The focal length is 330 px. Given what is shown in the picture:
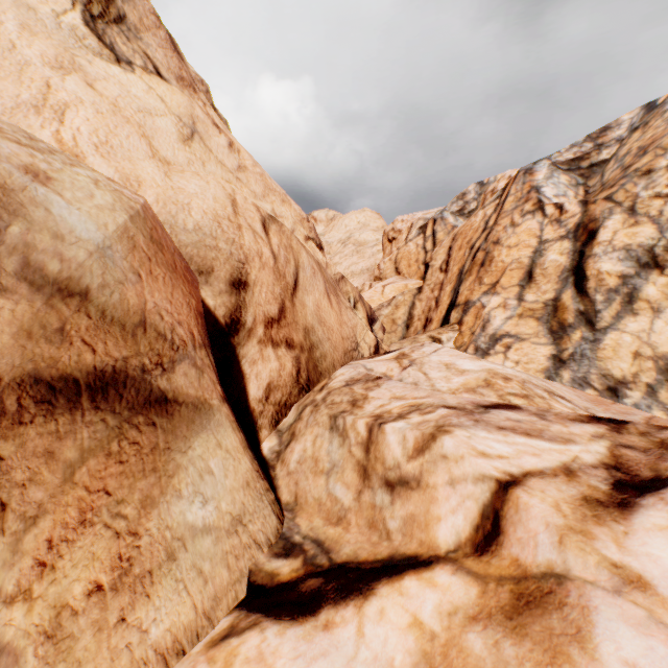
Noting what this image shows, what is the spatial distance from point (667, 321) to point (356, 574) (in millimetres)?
11982

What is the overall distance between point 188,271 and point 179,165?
4016mm

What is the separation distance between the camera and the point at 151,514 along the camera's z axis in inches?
123

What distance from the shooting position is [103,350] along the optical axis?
3250mm

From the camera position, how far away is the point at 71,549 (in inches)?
99.9

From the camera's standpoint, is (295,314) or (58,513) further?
(295,314)

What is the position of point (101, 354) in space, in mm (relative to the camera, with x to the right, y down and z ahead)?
(-2245, 197, 3229)

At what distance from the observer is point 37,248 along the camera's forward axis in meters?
2.92

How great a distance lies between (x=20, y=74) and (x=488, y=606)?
8924 millimetres

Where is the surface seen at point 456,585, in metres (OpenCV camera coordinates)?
(0.87, 1.79, 2.38)

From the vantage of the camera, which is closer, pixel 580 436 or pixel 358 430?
pixel 580 436

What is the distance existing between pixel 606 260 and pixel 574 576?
11.9m

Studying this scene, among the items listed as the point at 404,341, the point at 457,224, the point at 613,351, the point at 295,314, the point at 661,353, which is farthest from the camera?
the point at 457,224

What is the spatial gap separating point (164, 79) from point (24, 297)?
7.76 metres

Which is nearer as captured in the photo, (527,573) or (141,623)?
(527,573)

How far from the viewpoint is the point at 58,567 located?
2.44 meters

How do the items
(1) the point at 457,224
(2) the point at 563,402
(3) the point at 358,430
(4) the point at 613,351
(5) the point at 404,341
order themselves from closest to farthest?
(3) the point at 358,430
(2) the point at 563,402
(4) the point at 613,351
(5) the point at 404,341
(1) the point at 457,224

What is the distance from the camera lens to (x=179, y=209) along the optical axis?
5.86 meters

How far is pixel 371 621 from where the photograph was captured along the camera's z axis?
8.05 ft

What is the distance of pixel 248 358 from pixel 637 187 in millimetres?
13437

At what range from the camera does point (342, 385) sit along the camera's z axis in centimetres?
577

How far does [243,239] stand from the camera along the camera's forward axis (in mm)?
6586

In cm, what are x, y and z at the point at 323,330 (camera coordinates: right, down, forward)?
(-26, -9, 791)
